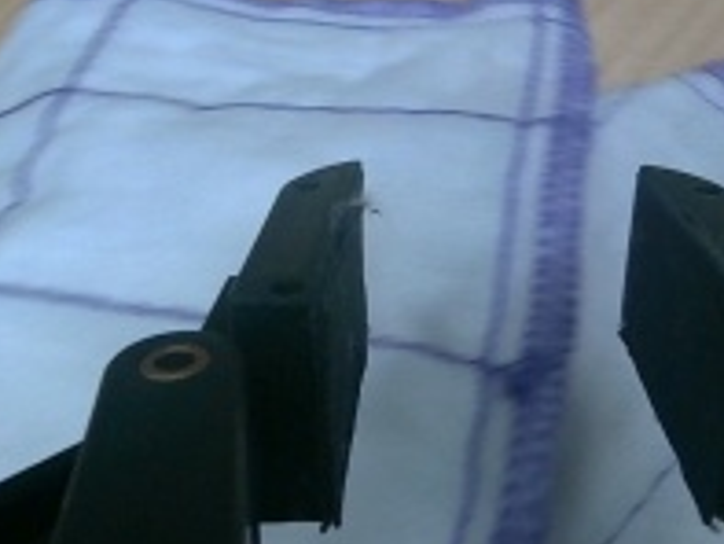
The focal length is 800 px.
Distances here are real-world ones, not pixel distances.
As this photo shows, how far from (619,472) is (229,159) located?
3.69 inches

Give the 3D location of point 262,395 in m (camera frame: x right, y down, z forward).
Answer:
(-0.009, 0.011, 0.078)

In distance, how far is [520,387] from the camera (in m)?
0.133

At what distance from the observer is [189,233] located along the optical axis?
0.513 ft

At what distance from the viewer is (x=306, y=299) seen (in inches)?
2.97

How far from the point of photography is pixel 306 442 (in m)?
0.079

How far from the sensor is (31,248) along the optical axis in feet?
0.529

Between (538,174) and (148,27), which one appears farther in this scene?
(148,27)

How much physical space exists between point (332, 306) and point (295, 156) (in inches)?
3.26

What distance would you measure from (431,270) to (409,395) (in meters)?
0.023

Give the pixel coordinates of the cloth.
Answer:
[200,207]

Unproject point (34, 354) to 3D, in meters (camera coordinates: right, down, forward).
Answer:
(-0.059, 0.015, 0.153)

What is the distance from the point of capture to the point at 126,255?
0.517 ft

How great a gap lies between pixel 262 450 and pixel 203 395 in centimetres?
1.3

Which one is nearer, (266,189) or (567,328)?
(567,328)

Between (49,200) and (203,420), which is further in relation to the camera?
(49,200)

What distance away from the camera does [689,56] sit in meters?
0.156

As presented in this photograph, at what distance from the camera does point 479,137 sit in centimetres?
15.5
